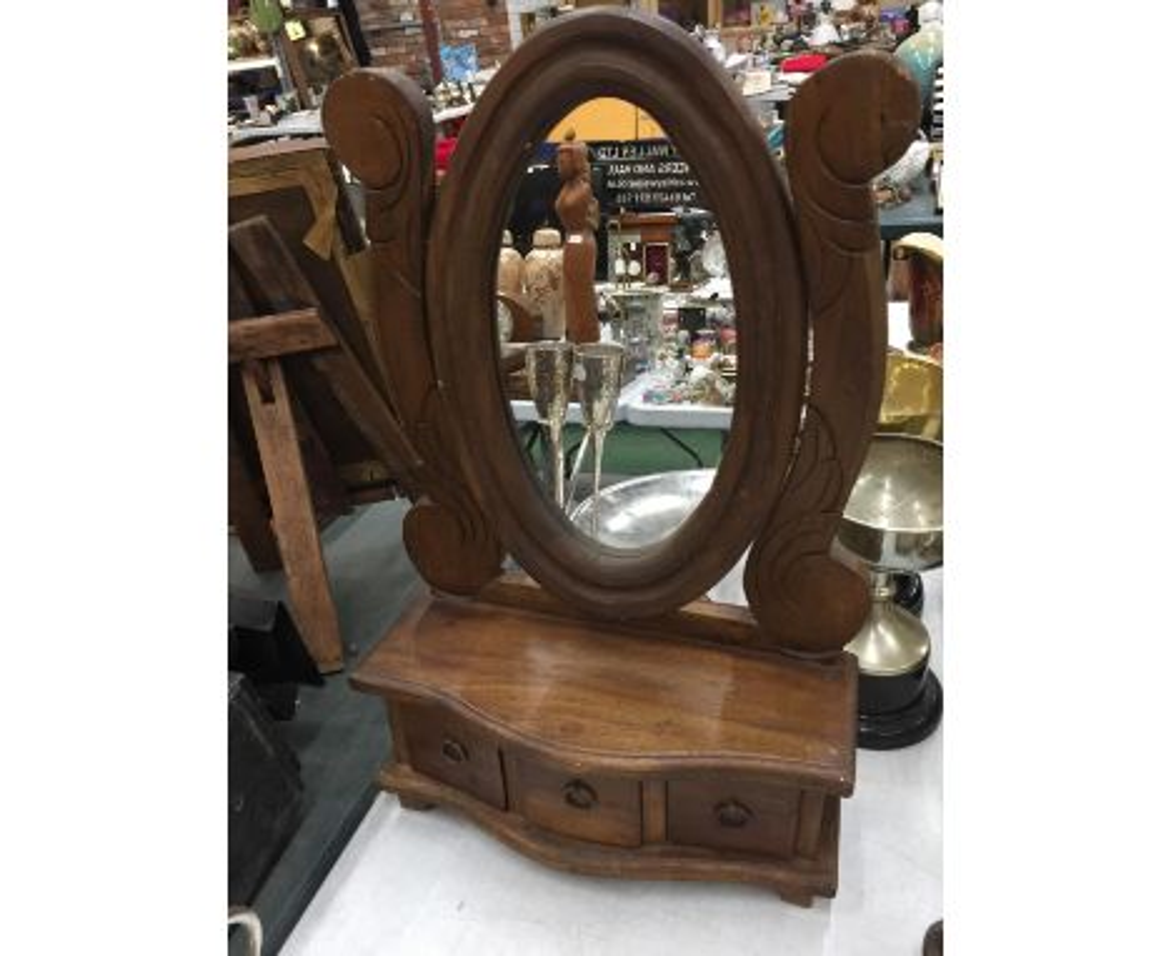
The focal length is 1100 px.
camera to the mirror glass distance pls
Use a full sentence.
The camera is separated from the mirror glass by 944 millimetres.
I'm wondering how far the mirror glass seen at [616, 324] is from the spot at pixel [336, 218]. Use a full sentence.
distance from the spot at pixel [336, 218] to the mirror glass seen at [616, 324] is roughly 251 millimetres
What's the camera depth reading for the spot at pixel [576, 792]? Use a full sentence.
Along the camera's viewing axis, the spot at pixel [576, 792] is 574 millimetres out.
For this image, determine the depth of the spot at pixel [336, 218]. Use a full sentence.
Looking through the camera, the spot at pixel [336, 218] is about 831 millimetres away.
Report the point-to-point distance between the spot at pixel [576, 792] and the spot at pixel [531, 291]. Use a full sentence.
The distance of the spot at pixel [576, 792] from the spot at pixel [531, 291] is about 449 millimetres.
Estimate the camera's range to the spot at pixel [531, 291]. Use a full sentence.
Seen from the camera, the spot at pixel [531, 291] lies at a depth of 892 millimetres.
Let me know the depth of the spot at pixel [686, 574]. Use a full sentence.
The spot at pixel [686, 574] has a depth from the camera of 571 millimetres.
